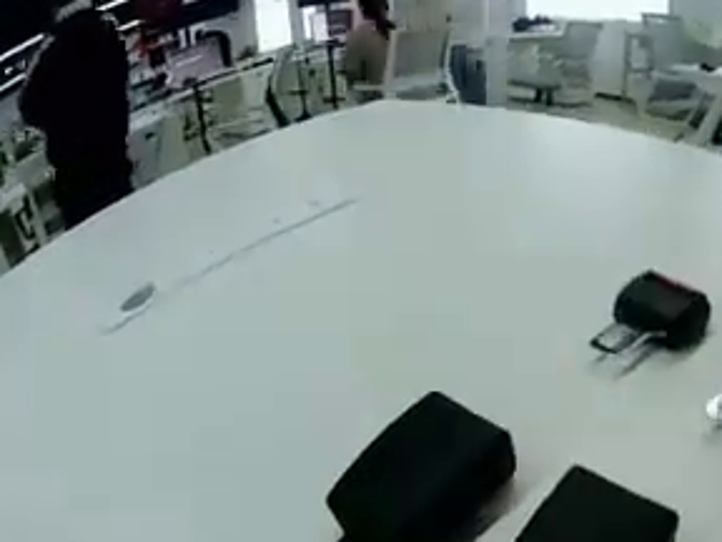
Input: Depth check: is the surface at (x=600, y=254) in front of the surface at (x=545, y=352) from the camera's point of view? Yes or no?
Output: no
Input: Range to the surface at (x=334, y=420)? Use a full sentence.
Output: The estimated depth of the surface at (x=334, y=420) from the camera is 278 mm.
Input: The surface at (x=545, y=257) — depth? Use a full sentence.
Output: The photo places the surface at (x=545, y=257) at a depth of 399 mm.
